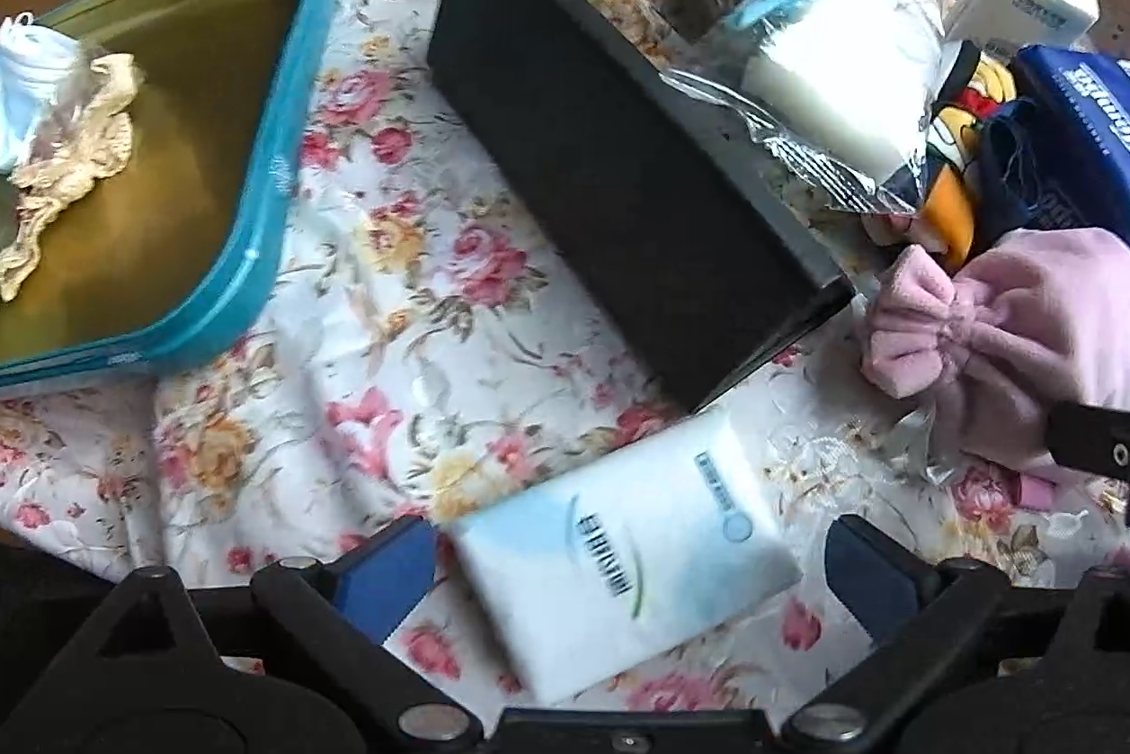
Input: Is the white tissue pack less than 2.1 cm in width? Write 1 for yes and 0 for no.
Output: 0
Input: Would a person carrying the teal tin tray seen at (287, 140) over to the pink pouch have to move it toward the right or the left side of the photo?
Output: right
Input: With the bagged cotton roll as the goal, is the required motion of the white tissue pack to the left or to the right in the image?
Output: right
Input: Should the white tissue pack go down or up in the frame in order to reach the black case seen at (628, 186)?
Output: up
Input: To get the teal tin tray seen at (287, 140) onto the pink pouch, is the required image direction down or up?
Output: down
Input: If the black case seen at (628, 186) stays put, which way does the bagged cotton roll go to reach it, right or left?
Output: left
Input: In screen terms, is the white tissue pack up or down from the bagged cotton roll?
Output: down
